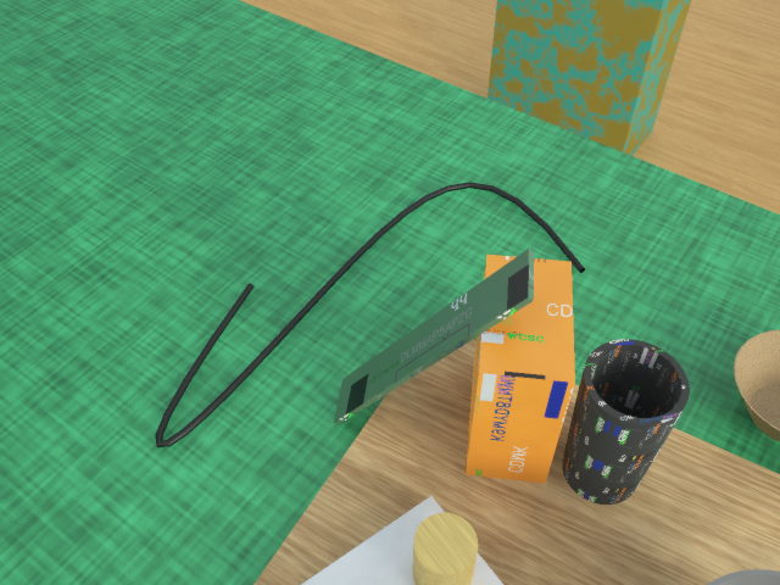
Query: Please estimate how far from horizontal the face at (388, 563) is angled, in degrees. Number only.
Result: 0
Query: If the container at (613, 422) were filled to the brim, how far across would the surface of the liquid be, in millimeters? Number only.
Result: 57
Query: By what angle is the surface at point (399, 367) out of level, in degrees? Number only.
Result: 52
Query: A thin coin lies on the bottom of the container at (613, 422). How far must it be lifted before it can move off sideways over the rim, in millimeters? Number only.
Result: 113
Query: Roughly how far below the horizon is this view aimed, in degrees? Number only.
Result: 49
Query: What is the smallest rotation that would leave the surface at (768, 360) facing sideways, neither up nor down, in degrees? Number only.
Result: 30
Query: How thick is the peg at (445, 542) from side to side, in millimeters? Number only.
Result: 40
